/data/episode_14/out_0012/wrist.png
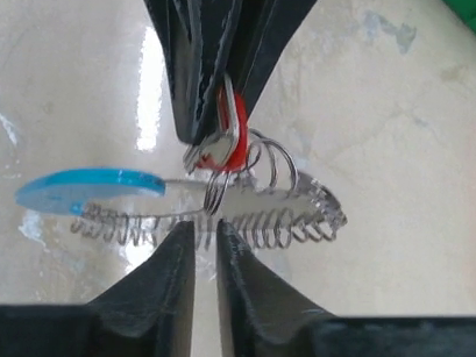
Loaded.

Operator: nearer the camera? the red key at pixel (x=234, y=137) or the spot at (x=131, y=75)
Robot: red key at pixel (x=234, y=137)
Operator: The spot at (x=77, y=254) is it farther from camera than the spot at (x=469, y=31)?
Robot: nope
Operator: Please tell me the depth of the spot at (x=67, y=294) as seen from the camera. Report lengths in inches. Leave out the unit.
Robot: 12.3
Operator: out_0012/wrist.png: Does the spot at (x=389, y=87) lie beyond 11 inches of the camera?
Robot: yep
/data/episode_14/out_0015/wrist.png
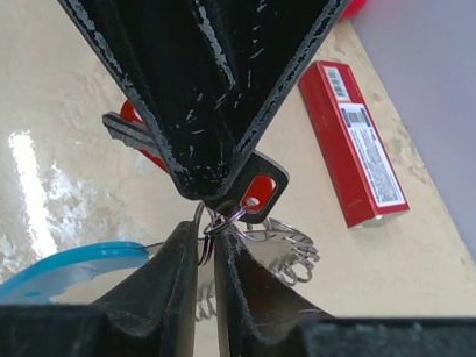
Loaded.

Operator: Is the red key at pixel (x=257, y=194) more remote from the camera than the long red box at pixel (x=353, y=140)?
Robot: nope
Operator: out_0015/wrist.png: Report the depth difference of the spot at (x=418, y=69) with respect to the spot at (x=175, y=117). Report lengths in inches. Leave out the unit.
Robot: 18.4
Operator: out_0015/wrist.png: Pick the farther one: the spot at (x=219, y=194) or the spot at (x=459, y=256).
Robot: spot at (x=459, y=256)
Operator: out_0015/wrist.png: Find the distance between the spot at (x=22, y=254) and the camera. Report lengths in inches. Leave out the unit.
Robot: 13.3
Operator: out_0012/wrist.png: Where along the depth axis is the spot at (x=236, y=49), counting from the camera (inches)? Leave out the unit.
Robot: 4.6
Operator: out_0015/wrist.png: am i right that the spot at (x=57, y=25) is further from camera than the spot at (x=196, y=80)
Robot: yep
